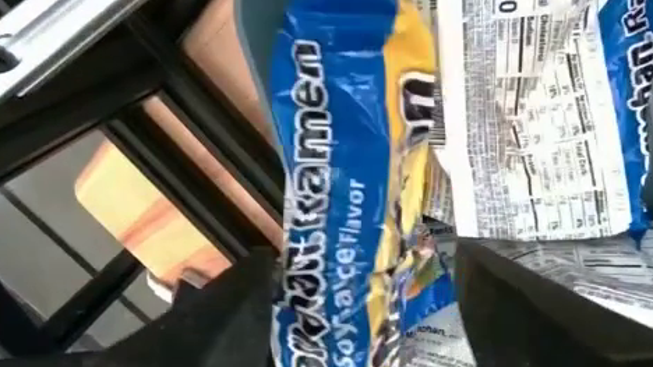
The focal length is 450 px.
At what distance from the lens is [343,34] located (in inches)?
4.03

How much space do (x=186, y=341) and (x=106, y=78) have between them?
0.184 m

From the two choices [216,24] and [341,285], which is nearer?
[341,285]

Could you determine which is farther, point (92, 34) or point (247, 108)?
point (247, 108)

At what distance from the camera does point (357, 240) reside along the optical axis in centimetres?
10.4

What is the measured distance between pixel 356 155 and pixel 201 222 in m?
0.209

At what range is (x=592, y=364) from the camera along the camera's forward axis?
61mm

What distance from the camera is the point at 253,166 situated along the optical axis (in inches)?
9.91

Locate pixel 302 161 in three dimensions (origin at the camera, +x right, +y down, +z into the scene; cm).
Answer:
(-0.6, -0.5, 10.2)

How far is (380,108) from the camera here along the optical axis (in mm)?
103

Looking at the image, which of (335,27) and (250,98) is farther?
(250,98)

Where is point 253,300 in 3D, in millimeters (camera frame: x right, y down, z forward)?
(-13, 21, 82)

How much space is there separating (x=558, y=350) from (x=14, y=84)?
0.616ft

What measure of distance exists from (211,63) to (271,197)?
80 millimetres

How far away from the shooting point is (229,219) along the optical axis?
11.49 inches

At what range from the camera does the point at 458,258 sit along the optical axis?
0.104m

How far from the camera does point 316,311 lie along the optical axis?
0.104 meters

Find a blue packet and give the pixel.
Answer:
(345, 210)
